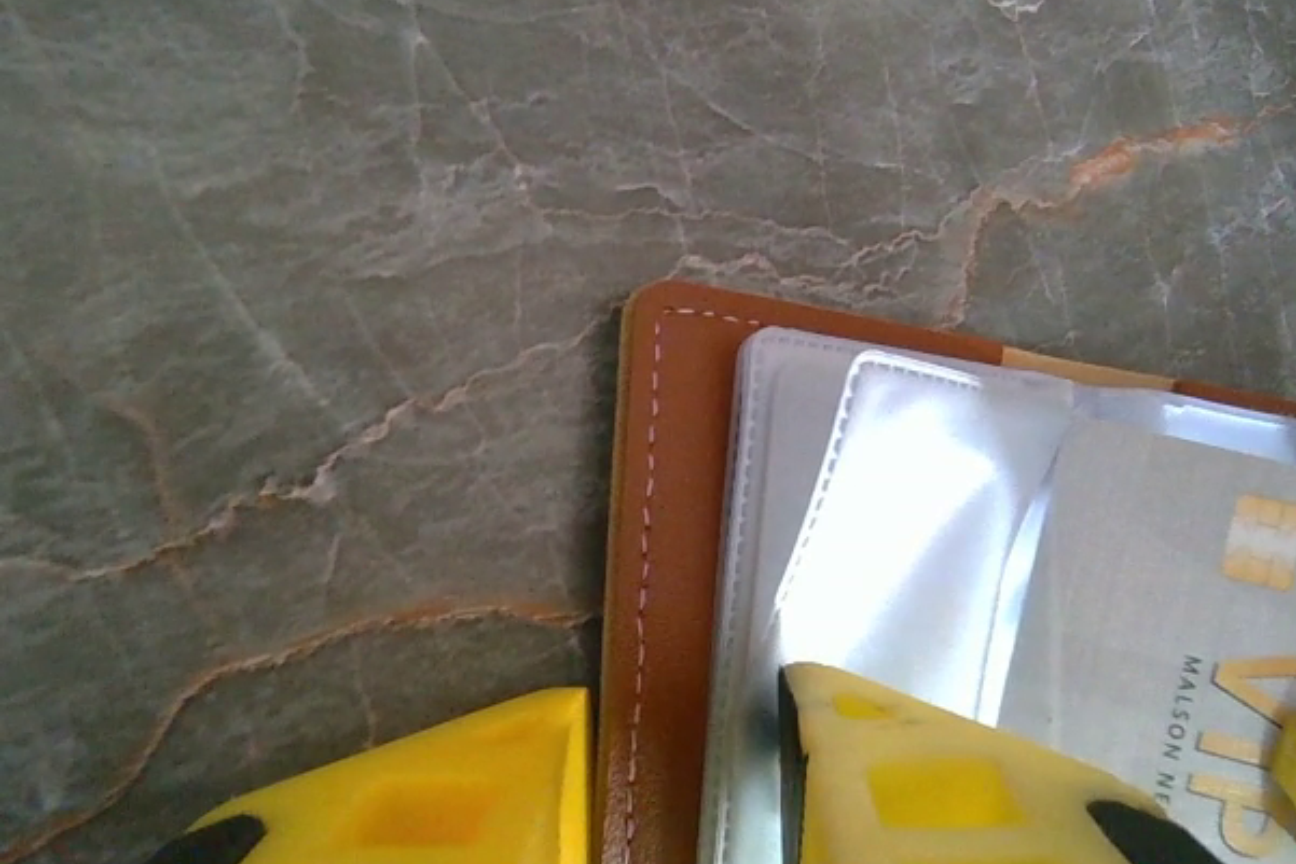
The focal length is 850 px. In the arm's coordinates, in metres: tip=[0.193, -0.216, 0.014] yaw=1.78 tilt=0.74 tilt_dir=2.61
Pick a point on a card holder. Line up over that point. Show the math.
Card holder: at (654, 591)
Where the gripper would land: (690, 712)
Error right in the image ≈ -0.004 m
Error up in the image ≈ 0.013 m
Image right, in the arm's axes = (cos(yaw), sin(yaw)) = (cos(1.78), sin(1.78)) = (-0.208, 0.978)
Image up, in the arm's axes = (-sin(yaw), cos(yaw)) = (-0.978, -0.208)
Move = error right × image right + error up × image up = -0.004 × (-0.208, 0.978) + 0.013 × (-0.978, -0.208) = (-0.012, -0.007) m
New position = tip + move = (0.193, -0.216) + (-0.012, -0.007) = (0.181, -0.223) m
Length of the move = √((-0.012)² + (-0.007)²) = 0.014 m
Lined up before moving (within 0.02 m)? 0.014 < 0.02, so yes
